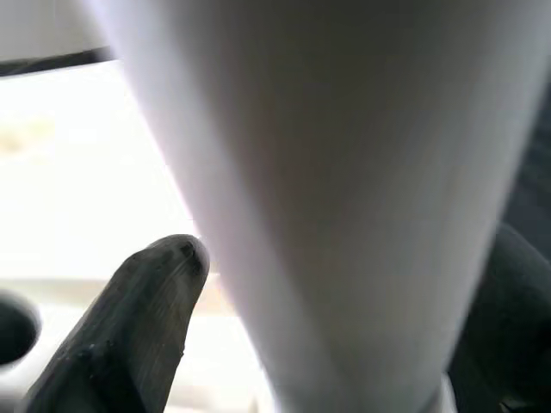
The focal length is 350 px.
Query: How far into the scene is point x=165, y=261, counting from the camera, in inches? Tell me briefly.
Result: Point x=165, y=261 appears at a camera distance of 3.1 inches.
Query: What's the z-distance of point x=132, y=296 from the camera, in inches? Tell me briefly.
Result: Seen from the camera, point x=132, y=296 lies at a depth of 2.6 inches.
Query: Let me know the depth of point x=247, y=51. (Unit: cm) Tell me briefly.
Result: The z-distance from the camera to point x=247, y=51 is 4.0 centimeters.
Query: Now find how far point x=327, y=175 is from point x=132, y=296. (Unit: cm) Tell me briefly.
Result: Straight-line distance, point x=132, y=296 to point x=327, y=175: 4.3 centimeters.
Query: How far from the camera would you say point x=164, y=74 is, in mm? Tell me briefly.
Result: Relative to the camera, point x=164, y=74 sits at a depth of 56 millimeters.
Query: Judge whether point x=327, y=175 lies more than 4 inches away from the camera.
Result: No.
